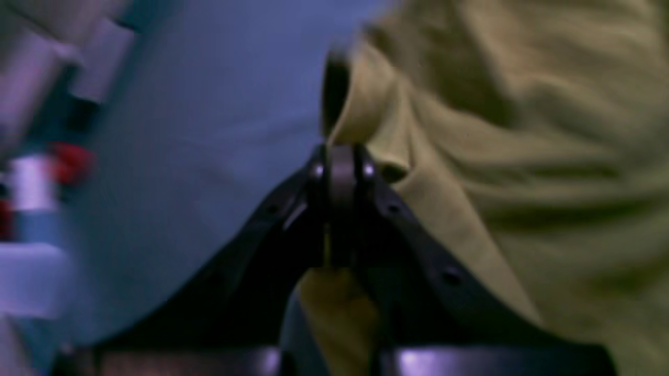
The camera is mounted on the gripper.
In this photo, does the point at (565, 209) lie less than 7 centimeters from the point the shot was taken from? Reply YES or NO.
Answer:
NO.
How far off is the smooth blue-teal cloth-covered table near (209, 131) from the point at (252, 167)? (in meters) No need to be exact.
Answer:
0.07 meters.
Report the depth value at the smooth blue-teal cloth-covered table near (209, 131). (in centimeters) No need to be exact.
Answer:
29 centimeters.
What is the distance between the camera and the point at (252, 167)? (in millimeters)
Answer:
261 millimeters.
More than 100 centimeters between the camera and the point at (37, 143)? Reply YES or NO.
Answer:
NO.
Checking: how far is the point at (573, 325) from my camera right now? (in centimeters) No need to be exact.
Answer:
16 centimeters.
